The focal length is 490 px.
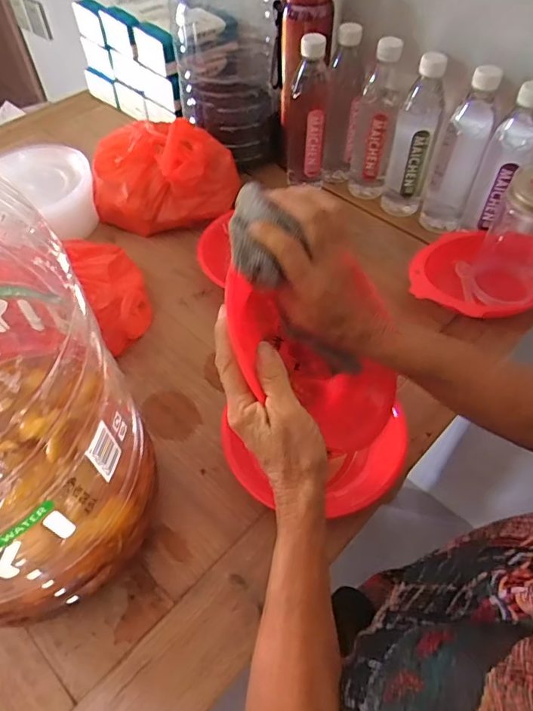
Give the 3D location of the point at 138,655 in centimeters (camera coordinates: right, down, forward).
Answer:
(-11.4, 26.7, 44.1)

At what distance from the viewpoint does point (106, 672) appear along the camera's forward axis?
0.434 m

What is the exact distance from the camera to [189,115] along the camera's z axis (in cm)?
79.2

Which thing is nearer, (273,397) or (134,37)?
(273,397)

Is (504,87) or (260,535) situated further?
(504,87)

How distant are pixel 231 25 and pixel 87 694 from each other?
0.900 meters

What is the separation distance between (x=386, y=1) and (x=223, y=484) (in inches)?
26.99

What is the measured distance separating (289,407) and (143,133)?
56.1 centimetres

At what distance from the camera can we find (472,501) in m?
1.229

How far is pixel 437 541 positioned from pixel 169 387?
98.4 centimetres

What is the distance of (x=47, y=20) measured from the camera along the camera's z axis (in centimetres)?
125.1

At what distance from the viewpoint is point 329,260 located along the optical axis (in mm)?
375

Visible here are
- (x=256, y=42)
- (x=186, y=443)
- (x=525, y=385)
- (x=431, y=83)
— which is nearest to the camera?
(x=525, y=385)

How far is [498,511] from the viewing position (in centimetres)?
110.6

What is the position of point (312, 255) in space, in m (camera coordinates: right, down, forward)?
(0.034, -0.075, 0.370)

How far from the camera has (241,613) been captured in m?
0.459

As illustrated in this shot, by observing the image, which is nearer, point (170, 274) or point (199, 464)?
point (199, 464)

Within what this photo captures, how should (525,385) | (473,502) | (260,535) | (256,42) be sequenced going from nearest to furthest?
(525,385), (260,535), (256,42), (473,502)

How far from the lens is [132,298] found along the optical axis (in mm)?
632

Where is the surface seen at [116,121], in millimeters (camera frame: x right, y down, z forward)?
(-287, -448, 946)

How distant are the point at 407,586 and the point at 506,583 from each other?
150mm

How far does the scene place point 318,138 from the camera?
738 mm

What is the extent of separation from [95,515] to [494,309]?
0.512 m
